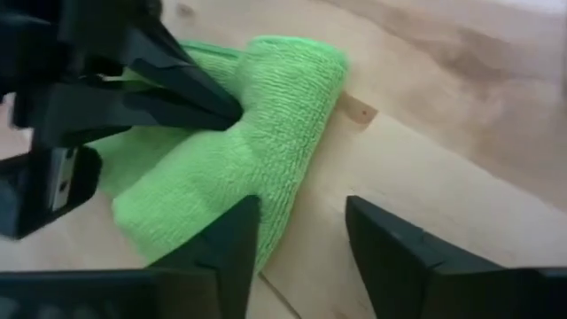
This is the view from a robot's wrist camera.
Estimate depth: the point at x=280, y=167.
0.11m
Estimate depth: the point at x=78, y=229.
0.20m
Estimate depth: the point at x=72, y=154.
0.15m
